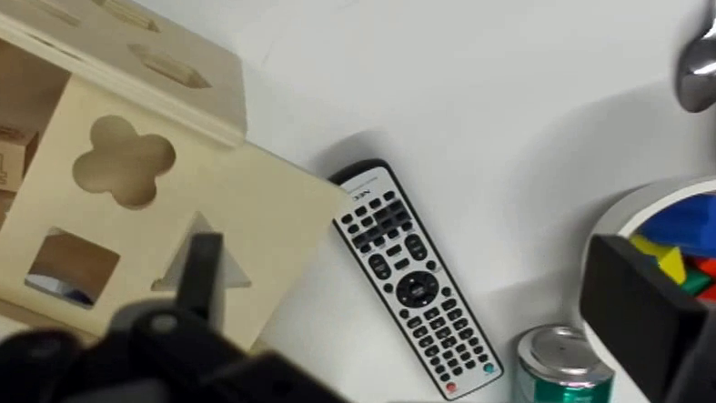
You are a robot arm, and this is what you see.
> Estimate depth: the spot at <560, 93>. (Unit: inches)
18.1 inches
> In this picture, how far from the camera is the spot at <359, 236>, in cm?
44.8 centimeters
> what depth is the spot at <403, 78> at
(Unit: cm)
43.3 centimeters
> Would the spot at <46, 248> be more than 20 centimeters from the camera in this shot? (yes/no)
yes
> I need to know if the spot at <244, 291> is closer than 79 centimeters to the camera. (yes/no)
yes
